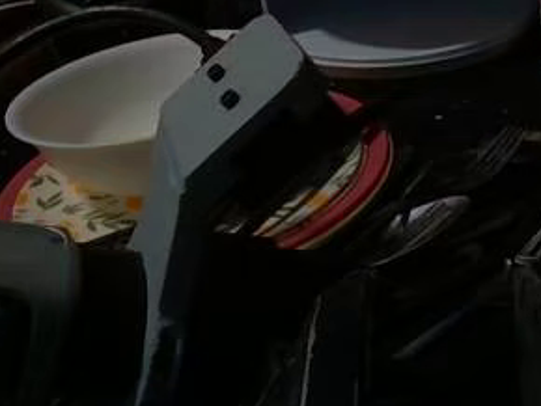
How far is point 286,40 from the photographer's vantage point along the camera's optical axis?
21.0 centimetres

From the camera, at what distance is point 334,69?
546 mm

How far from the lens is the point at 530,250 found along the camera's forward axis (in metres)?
0.342

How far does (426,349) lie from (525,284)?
0.688 ft

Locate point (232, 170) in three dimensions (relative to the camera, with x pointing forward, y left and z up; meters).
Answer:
(0.211, 0.010, 0.009)

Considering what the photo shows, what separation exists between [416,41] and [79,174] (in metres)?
0.267

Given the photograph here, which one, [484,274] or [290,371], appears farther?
[484,274]

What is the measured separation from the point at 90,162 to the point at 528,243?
213 millimetres

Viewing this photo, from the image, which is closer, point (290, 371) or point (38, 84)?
point (290, 371)

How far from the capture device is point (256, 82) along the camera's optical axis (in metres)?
0.209

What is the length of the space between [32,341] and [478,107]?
0.343 m

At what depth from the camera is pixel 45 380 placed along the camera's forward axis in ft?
0.739

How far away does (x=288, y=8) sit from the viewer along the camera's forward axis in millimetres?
568

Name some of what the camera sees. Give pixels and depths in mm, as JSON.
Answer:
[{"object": "white bowl", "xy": [109, 116], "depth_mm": 465}]

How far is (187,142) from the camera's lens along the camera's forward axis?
0.710ft

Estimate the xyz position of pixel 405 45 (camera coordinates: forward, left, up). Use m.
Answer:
(0.532, -0.098, 0.115)

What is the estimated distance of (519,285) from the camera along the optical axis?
0.103 m

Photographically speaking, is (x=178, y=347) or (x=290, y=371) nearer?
(x=290, y=371)
